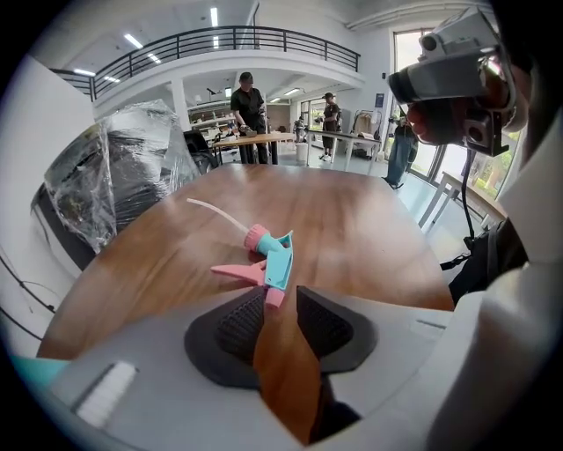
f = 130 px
Question: Would you say the point at column 273, row 319 is behind the point at column 217, row 232, depth-wise, from the camera's view?
Answer: No

Question: Which one's nearer, the point at column 308, row 151 or the point at column 197, row 170?
Answer: The point at column 197, row 170

Question: What is the distance between the camera and the point at column 386, row 135? Give it in cm.
Answer: Roughly 259.5 centimeters

Question: How far into the scene is the point at column 399, row 274, counting from the camera? Give it in cm.
Answer: Roughly 12.6 centimeters

Question: Give me the range from the camera to the point at column 354, row 231. Give it in cm.
Answer: Roughly 18.7 centimeters

Question: How far is the point at column 308, row 151 from the point at column 354, row 231? Give it in cm.
Answer: Roughly 299.6 centimeters

